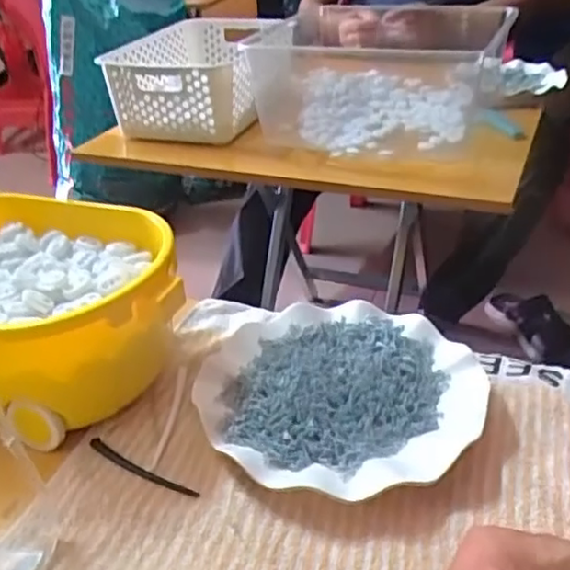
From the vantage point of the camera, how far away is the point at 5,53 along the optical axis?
2426 millimetres

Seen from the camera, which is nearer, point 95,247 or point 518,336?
point 95,247

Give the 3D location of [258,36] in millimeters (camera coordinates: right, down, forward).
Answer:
(-42, -399, 1068)

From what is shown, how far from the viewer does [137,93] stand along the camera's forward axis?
35.99 inches

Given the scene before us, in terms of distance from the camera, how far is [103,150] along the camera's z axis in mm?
935

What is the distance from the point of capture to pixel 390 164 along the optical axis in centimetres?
85.3

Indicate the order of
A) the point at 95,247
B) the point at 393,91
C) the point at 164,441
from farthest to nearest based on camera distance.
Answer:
the point at 393,91
the point at 95,247
the point at 164,441

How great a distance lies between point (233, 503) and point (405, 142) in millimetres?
635

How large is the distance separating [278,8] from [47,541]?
1.84 meters

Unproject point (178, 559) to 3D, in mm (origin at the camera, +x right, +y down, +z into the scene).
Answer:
(-57, 148, 364)

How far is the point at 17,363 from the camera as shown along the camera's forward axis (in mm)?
391

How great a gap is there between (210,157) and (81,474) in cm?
56.4

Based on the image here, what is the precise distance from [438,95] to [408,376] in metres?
0.67

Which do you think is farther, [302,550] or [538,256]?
[538,256]

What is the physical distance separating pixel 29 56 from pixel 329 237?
144.2 centimetres

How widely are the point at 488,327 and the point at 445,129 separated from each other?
1.902 feet

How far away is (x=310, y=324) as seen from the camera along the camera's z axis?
0.51 meters

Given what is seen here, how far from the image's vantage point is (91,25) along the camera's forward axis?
1.50 m

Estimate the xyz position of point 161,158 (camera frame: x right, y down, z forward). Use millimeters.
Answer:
(-168, -172, 904)

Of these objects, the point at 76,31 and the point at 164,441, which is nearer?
the point at 164,441

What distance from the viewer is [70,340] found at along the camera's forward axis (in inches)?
15.47

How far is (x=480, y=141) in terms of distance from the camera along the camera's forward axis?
920 millimetres

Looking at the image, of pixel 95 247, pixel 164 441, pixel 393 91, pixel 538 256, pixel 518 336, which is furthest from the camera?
pixel 538 256
